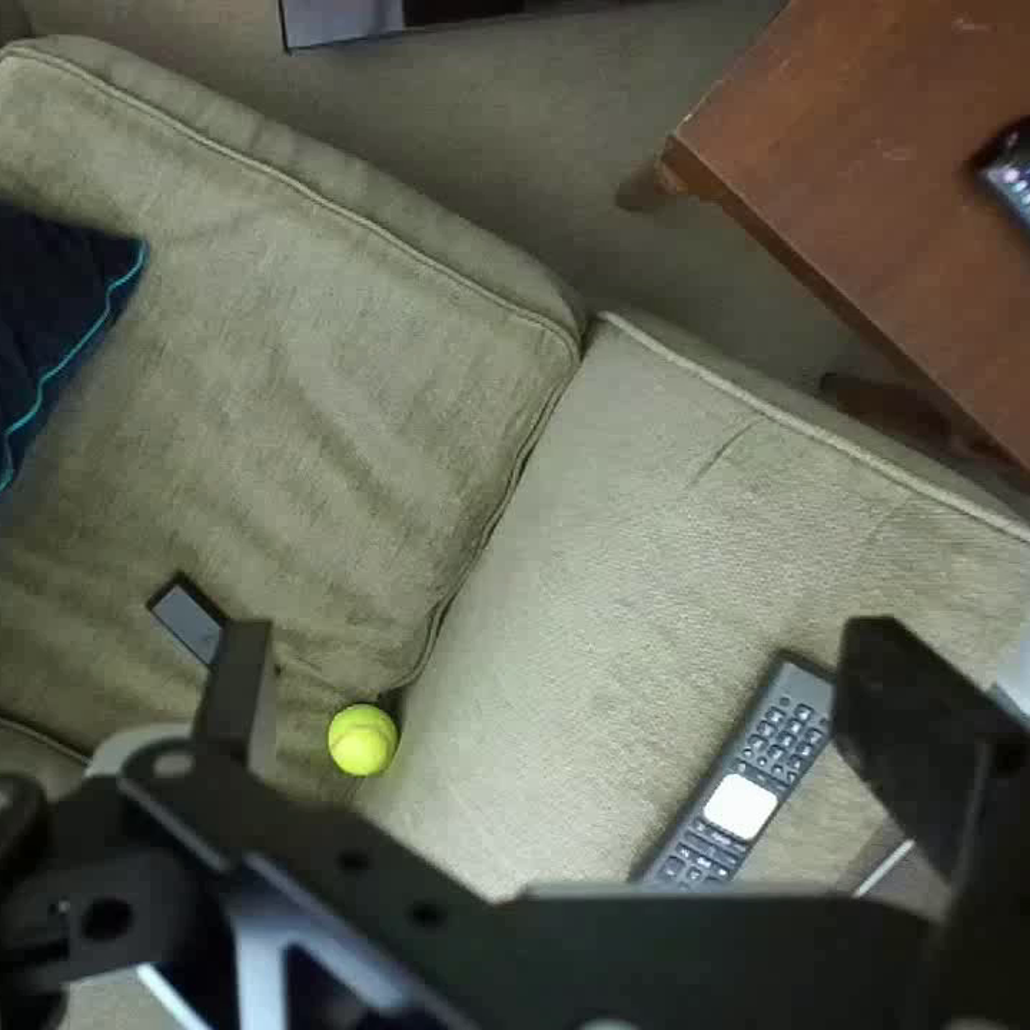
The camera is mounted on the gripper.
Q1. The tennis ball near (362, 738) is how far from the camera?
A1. About 610 millimetres

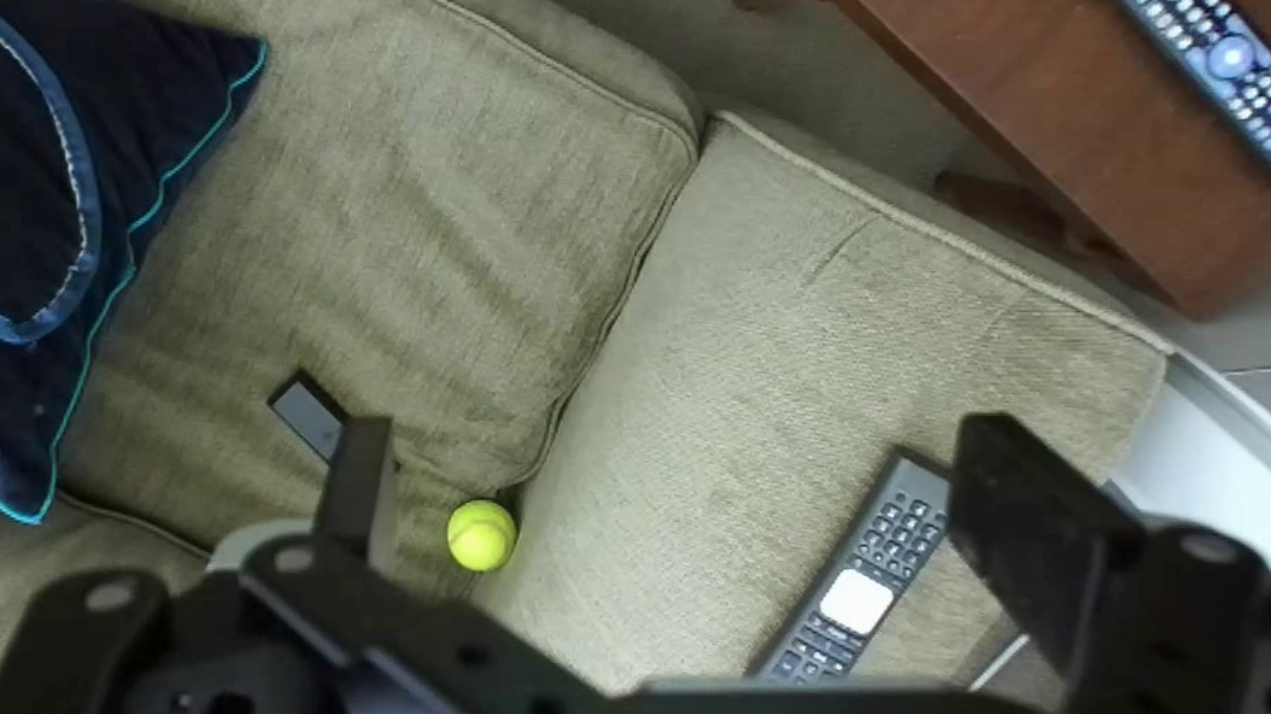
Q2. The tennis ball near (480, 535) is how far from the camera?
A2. About 621 millimetres

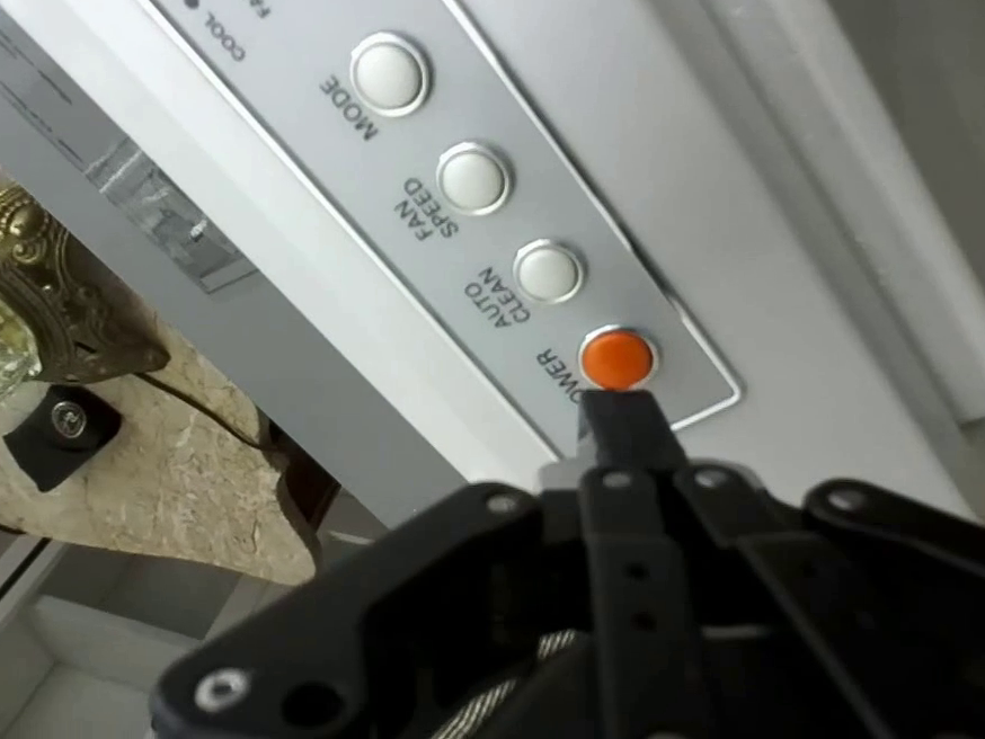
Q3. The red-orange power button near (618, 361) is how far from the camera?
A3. About 181 millimetres

